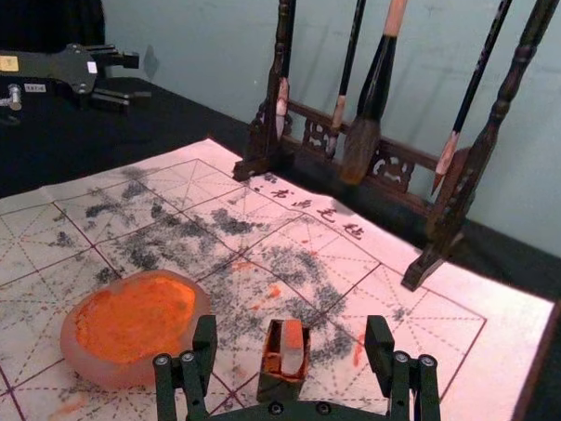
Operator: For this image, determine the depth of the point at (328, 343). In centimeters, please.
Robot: about 27.7 centimeters
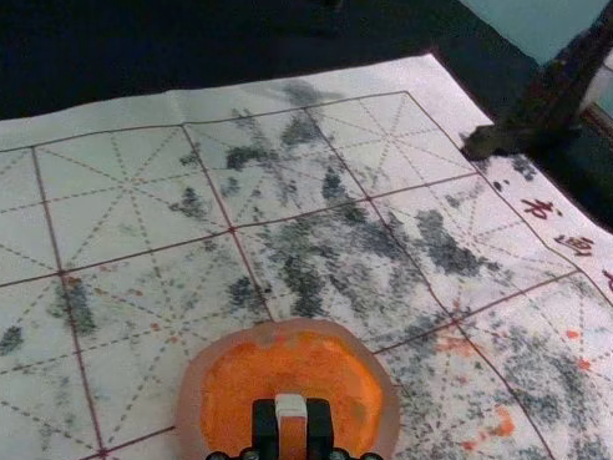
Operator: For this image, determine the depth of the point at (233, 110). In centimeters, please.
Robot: about 36.4 centimeters
